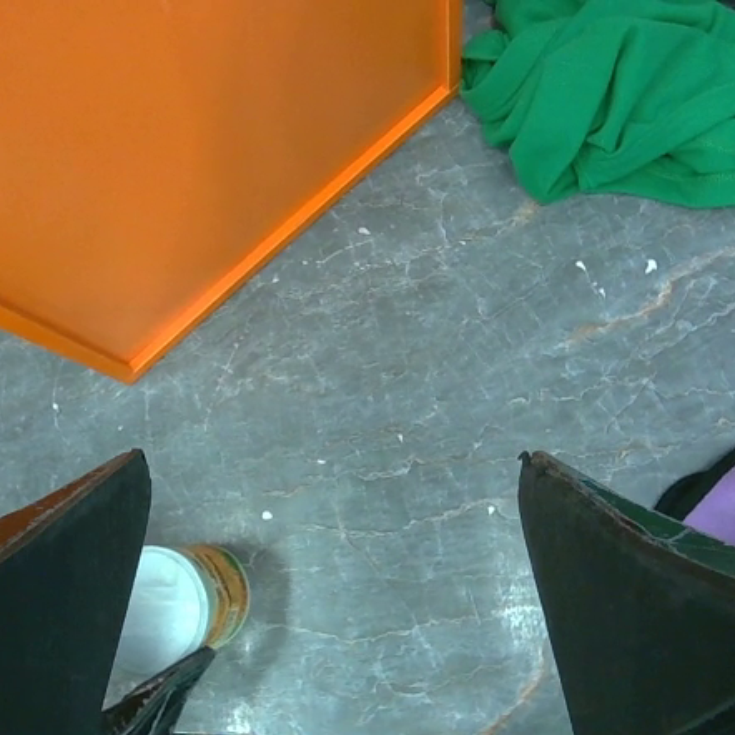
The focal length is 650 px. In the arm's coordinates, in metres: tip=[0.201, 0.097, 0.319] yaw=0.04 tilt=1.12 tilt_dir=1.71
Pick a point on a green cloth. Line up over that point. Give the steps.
Green cloth: pixel (607, 95)
Where the gripper would land: (419, 522)
Gap right in the picture ≈ 0.132 m
Gap up in the picture ≈ 0.262 m
Picture right, in the arm's axes = (cos(yaw), sin(yaw)) = (cos(0.04), sin(0.04)) = (0.999, 0.040)
Picture up, in the arm's axes = (-sin(yaw), cos(yaw)) = (-0.040, 0.999)
Move = gap right · picture right + gap up · picture up = 0.132 · (0.999, 0.040) + 0.262 · (-0.040, 0.999) = (0.121, 0.267) m
New position = tip + move = (0.201, 0.097) + (0.121, 0.267) = (0.322, 0.364) m
Distance to move = √(0.121² + 0.267²) = 0.293 m
Lined up to begin with (within 0.02 m)? 0.293 ≥ 0.02, so no
